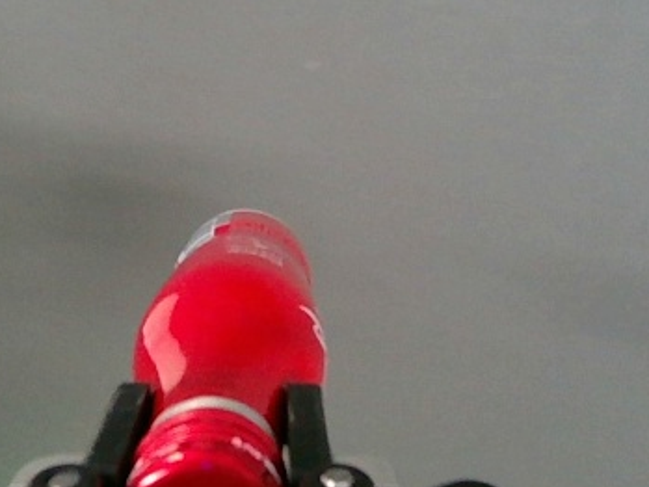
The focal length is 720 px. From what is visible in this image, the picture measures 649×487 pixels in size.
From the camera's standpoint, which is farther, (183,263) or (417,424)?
(417,424)

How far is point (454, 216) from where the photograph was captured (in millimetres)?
594

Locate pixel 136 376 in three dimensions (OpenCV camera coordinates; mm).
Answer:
(-42, 29, 158)

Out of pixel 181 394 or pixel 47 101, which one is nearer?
pixel 181 394

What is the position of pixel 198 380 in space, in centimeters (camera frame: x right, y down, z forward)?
(-2.5, 2.6, 14.1)

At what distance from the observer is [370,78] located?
1.811 ft

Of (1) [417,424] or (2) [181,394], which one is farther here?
(1) [417,424]

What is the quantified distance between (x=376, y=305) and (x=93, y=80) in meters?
0.298

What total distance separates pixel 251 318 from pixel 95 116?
0.441 m

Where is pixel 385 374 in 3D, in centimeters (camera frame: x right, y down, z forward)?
(5.2, 11.3, 64.3)

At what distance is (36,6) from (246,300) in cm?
45.4

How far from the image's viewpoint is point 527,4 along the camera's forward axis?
53.6 centimetres

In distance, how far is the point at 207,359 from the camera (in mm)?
146

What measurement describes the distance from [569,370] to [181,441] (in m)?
0.585

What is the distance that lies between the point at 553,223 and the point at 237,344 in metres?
0.491

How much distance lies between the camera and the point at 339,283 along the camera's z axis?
0.611 m

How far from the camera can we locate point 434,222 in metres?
0.595

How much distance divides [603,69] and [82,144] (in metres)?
0.410

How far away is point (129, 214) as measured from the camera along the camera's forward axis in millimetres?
583

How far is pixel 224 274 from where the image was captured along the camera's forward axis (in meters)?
0.176

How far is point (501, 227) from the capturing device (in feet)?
1.965

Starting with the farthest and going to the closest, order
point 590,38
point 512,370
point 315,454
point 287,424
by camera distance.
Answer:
1. point 512,370
2. point 590,38
3. point 287,424
4. point 315,454

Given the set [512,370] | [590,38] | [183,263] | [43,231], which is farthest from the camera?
[512,370]
